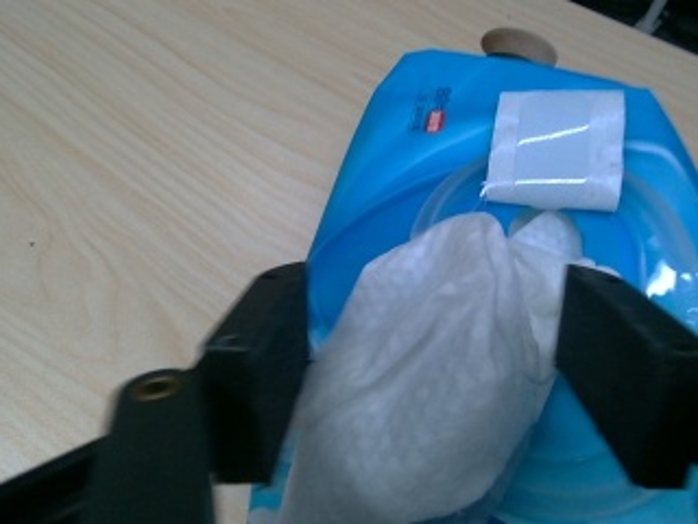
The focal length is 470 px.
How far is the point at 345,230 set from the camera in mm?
148

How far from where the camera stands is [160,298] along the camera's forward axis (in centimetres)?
18.8

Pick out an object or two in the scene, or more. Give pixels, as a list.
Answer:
- white wipe [439, 328]

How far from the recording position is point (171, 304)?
0.612ft

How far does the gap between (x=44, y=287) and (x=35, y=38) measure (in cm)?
17.0

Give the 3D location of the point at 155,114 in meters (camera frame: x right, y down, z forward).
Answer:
(-0.096, -0.074, 0.245)

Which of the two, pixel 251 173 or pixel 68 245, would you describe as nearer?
pixel 68 245

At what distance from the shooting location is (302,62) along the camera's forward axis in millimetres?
274

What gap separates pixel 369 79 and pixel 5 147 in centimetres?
18.1

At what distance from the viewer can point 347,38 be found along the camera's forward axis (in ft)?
0.95

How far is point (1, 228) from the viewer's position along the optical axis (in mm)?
204

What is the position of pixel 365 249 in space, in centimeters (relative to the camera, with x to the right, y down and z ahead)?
(0.5, -0.4, 14.1)

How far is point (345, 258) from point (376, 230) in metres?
0.02

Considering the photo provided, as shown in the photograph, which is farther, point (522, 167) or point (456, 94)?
point (456, 94)

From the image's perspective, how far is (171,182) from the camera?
22.0 centimetres

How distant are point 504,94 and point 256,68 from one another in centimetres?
16.4

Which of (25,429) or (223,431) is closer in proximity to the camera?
(223,431)

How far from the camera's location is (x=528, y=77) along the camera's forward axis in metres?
0.16
